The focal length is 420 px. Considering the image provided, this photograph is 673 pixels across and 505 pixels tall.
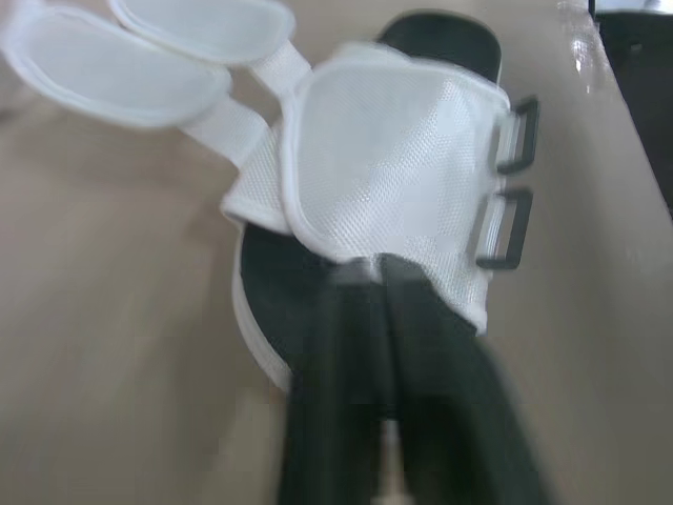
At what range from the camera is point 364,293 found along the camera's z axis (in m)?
0.07

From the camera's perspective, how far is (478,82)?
0.552 feet

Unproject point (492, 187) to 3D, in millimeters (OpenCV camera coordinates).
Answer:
(61, -24, 163)

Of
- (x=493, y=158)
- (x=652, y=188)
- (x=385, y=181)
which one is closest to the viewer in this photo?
(x=385, y=181)

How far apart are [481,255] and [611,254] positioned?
4.22 inches

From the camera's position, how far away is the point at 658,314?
0.640 feet

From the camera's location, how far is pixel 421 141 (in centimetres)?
14.9

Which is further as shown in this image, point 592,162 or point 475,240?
point 592,162

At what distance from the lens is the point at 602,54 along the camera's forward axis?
13.07 inches

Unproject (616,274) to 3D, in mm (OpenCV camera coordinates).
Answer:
(138, 13, 204)

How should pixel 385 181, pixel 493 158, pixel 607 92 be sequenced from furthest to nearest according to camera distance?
pixel 607 92 → pixel 493 158 → pixel 385 181

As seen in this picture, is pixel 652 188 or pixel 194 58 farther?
pixel 652 188

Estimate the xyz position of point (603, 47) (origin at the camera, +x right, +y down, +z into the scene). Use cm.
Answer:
(21.7, -16.4, 33.8)

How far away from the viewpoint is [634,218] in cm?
22.9

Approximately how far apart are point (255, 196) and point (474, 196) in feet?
0.27

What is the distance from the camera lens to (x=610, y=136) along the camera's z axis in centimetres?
27.1

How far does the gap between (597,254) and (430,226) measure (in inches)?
4.74

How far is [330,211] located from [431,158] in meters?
0.05

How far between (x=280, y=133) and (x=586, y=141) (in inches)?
8.65

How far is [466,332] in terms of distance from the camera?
65 millimetres

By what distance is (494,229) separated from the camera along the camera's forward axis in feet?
0.51

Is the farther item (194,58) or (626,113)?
(626,113)

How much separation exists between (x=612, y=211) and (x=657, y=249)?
2.9 centimetres
